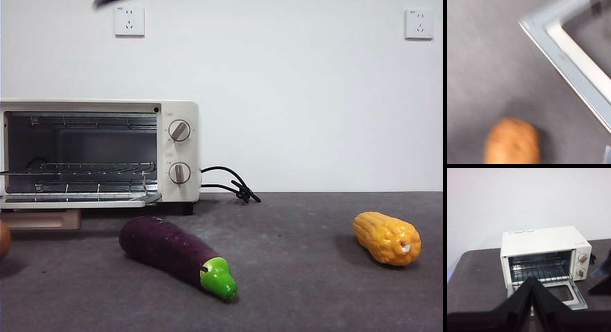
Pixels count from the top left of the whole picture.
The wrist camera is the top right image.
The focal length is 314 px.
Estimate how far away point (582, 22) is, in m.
0.458
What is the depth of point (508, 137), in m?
0.361
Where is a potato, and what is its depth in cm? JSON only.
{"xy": [512, 157], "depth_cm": 35.2}
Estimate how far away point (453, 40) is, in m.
0.513
